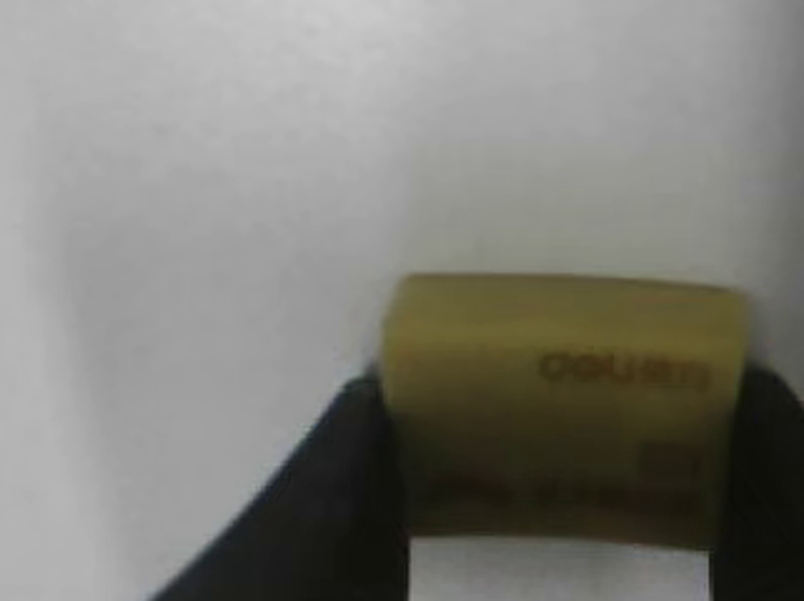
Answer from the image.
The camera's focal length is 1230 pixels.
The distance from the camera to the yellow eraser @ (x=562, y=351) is 10 centimetres.
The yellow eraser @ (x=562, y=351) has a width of 3 centimetres.
